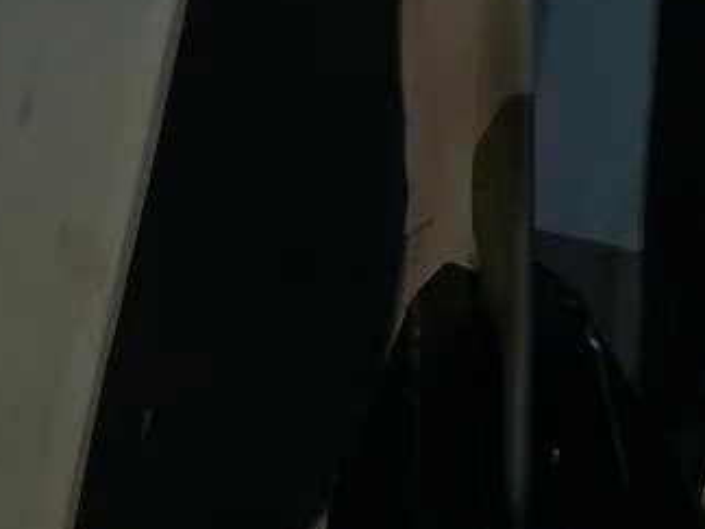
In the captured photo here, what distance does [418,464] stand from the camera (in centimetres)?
7.6

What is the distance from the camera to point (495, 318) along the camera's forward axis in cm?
8.3

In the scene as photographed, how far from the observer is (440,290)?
0.091m

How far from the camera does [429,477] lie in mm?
76

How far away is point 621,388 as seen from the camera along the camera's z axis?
0.078 meters
